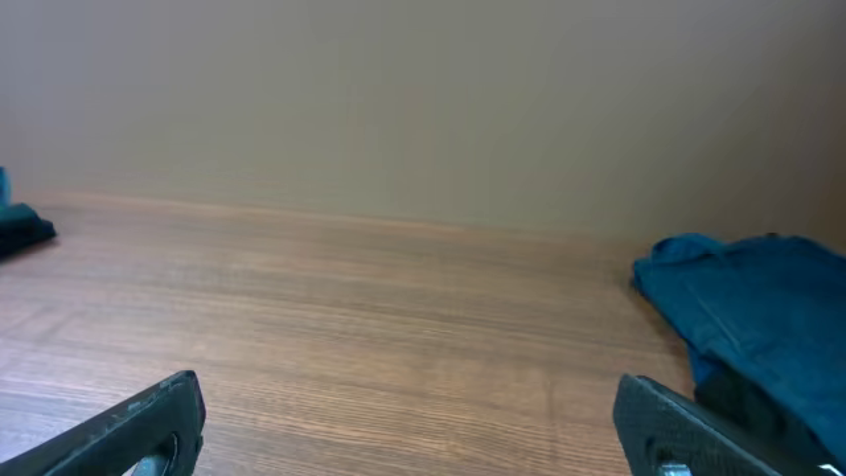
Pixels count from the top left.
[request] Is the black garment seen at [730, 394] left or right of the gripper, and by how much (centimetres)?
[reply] 23.2 to the right
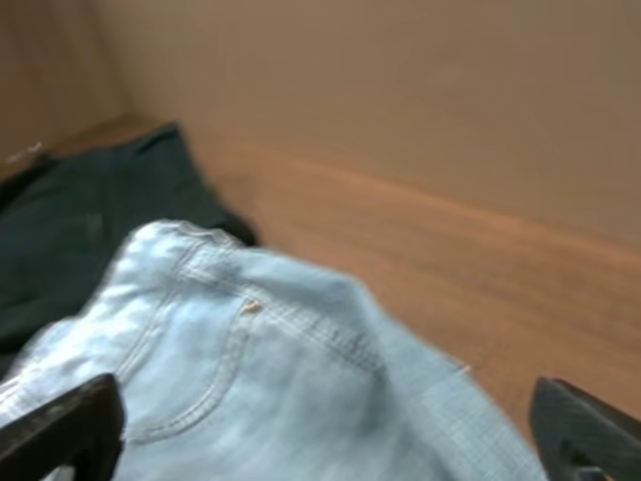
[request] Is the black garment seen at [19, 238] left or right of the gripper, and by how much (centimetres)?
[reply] 25.8 to the left
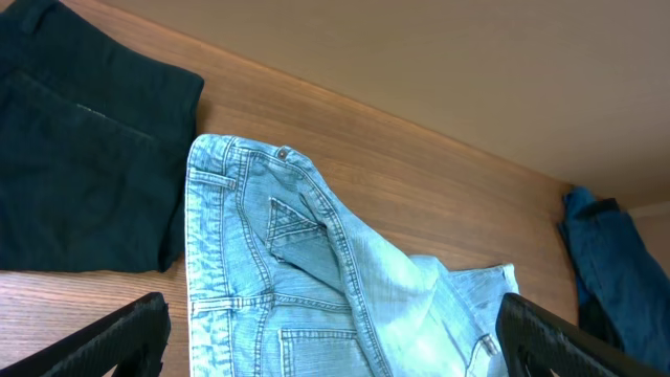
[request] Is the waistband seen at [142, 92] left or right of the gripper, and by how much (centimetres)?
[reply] 22.0 to the left
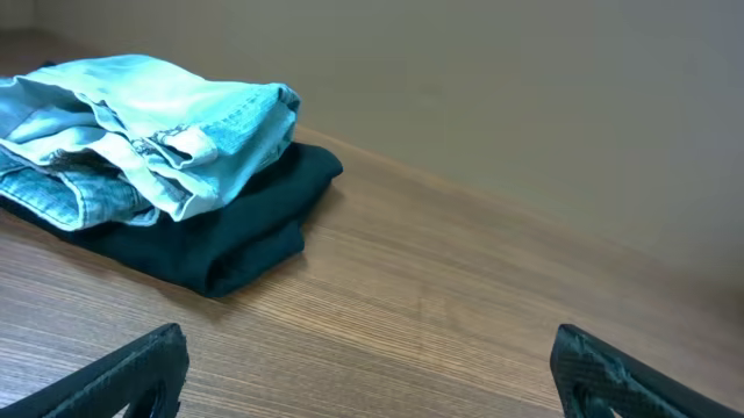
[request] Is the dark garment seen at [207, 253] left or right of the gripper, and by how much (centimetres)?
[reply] 11.7 to the left
